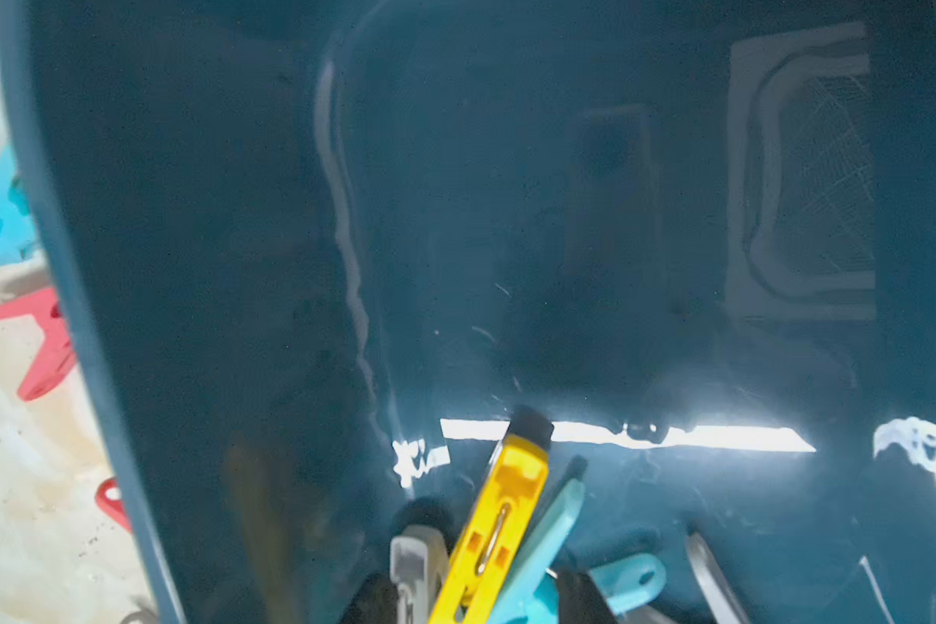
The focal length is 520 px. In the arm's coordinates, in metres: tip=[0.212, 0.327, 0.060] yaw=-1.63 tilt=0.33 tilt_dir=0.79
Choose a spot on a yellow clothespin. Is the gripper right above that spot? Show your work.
Yellow clothespin: at (488, 556)
Where the gripper would land: (522, 456)
Gap right in the picture ≈ -0.008 m
Gap up in the picture ≈ -0.023 m
Picture right, in the arm's axes = (cos(yaw), sin(yaw)) = (cos(-1.63), sin(-1.63)) = (-0.059, -0.998)
Picture up, in the arm's axes = (-sin(yaw), cos(yaw)) = (0.998, -0.059)
Move = gap right · picture right + gap up · picture up = -0.008 · (-0.059, -0.998) + (-0.023) · (0.998, -0.059) = (-0.022, 0.009) m
Goal = tip + move = (0.212, 0.327) + (-0.022, 0.009) = (0.190, 0.336) m
Length of the move = √((-0.022)² + 0.009²) = 0.024 m
Lined up (within 0.02 m)? 0.024 ≥ 0.02, so no
